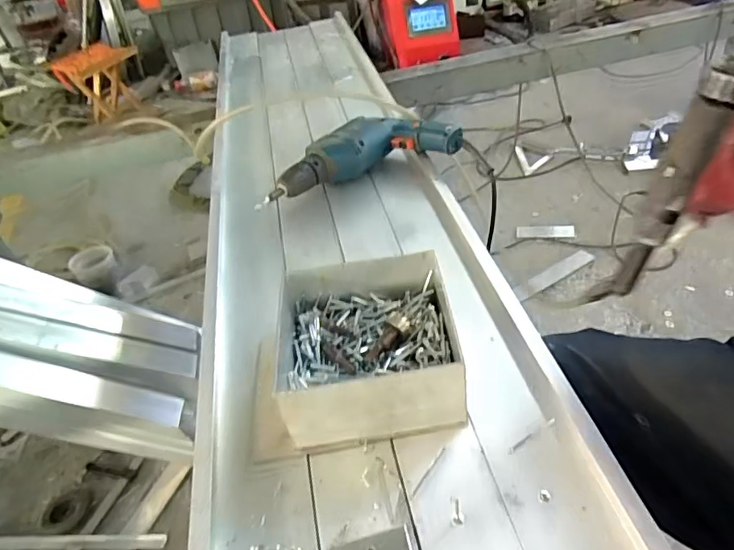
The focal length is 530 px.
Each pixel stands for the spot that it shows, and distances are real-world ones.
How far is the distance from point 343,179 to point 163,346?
0.593 m

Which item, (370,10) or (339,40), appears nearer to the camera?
(339,40)

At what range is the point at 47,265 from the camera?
6.124ft

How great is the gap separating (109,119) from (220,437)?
8.185ft

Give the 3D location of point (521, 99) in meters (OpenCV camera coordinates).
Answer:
(0.610, -0.685, 2.067)

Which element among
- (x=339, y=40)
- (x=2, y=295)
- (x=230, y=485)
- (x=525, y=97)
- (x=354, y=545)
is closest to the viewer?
(x=354, y=545)

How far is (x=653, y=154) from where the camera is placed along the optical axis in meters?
1.743

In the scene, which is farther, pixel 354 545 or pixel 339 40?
pixel 339 40

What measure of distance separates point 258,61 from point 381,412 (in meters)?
1.108

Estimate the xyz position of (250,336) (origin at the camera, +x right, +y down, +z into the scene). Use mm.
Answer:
(-122, 66, 569)

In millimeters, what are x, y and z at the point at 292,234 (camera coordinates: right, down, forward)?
(-102, -55, 752)

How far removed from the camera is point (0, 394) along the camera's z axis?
0.913 metres

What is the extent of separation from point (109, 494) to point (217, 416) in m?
0.761

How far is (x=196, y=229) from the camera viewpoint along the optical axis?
5.449 ft

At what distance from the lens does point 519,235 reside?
149.3cm

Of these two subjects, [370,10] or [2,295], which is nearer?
[2,295]

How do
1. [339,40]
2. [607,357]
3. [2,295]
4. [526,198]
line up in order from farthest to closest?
[526,198]
[339,40]
[2,295]
[607,357]

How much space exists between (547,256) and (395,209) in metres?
0.817

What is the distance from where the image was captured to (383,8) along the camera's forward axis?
2646mm

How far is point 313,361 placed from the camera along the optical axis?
1.595 feet

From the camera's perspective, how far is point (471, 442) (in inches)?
16.95

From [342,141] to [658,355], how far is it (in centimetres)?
50.8

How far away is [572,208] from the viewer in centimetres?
158.3
